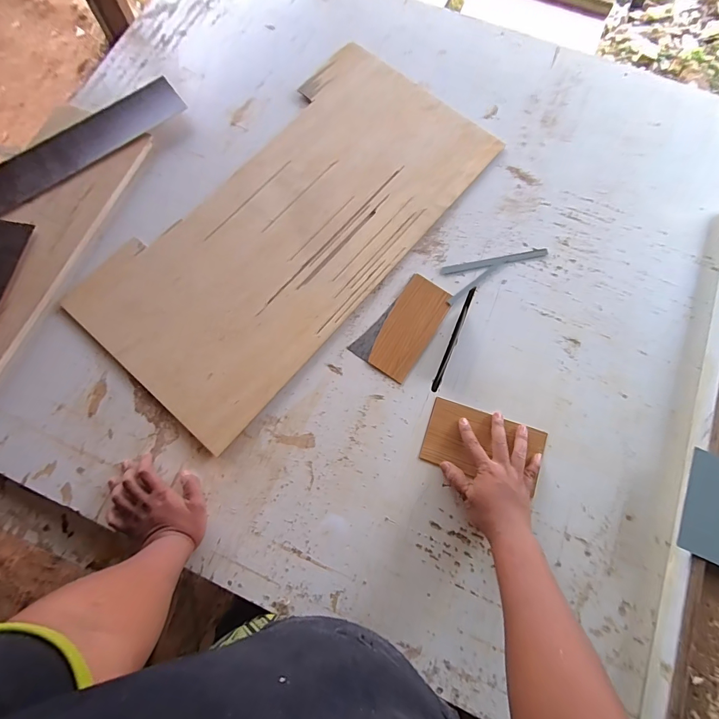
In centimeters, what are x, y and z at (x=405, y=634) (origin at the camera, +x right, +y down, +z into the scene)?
(6.5, 38.6, 52.1)

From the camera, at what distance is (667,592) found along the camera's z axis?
52.5 cm

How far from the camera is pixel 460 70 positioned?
756 millimetres

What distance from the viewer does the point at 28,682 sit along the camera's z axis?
0.204 m

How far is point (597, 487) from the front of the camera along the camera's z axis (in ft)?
1.863

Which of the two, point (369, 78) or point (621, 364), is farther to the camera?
point (369, 78)

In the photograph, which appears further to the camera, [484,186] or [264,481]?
[484,186]

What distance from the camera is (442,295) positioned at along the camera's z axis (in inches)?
25.41

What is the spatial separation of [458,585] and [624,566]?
0.811 ft

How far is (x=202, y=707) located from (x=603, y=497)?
58.6cm

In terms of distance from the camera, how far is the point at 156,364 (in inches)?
23.80

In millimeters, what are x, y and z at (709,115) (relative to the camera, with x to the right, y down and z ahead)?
(667, -464, 706)

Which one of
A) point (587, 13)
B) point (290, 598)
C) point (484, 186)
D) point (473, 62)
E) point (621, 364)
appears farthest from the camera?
point (587, 13)

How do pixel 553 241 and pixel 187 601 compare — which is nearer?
pixel 553 241

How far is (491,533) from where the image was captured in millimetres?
487

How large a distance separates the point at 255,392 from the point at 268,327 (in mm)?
110

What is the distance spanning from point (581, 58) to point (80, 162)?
1.006m

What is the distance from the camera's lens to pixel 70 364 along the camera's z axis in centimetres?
59.9

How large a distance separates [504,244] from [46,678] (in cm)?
74.7

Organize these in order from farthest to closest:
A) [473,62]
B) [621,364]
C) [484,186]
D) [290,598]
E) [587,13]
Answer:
[587,13]
[473,62]
[484,186]
[621,364]
[290,598]

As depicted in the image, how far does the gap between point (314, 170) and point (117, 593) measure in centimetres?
68.6

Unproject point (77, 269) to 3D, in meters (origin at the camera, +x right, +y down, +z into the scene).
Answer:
(-0.492, -0.158, 0.646)

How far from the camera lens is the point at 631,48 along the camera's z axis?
1.556 meters
